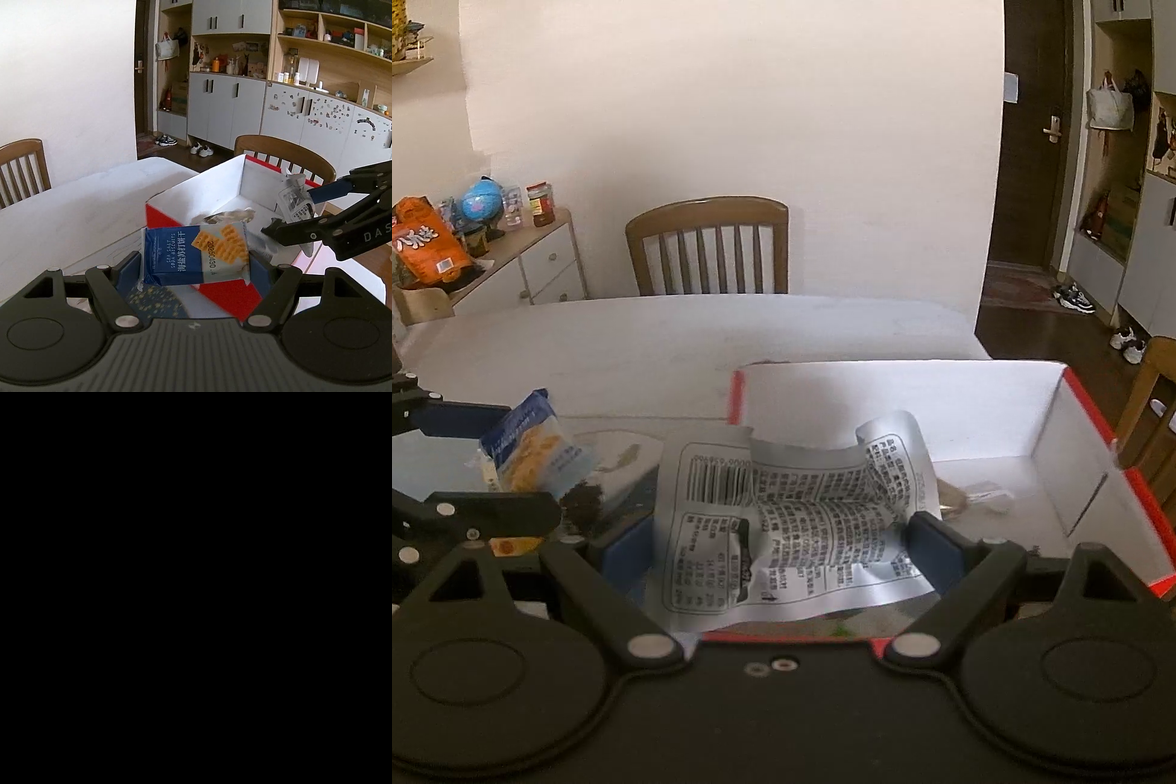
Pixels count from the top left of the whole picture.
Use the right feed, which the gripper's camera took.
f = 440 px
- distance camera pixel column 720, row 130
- I'd say 1.079 m.
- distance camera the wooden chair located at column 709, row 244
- I'd say 1.258 m.
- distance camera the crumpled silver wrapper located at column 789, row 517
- I'd say 0.127 m.
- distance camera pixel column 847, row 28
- I'd say 0.877 m.
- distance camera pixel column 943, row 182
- I'd say 1.121 m.
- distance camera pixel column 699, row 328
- I'd say 0.613 m.
